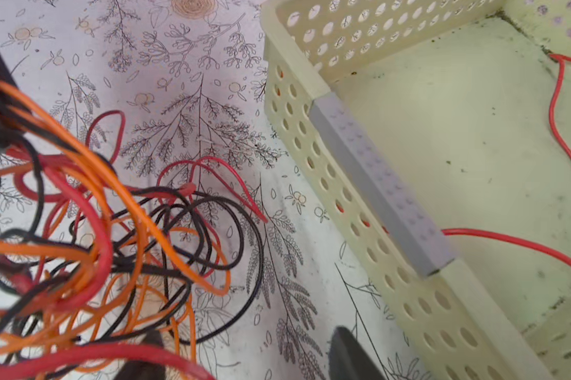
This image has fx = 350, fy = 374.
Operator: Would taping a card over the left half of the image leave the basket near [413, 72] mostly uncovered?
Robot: yes
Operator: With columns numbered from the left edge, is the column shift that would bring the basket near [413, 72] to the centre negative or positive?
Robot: negative
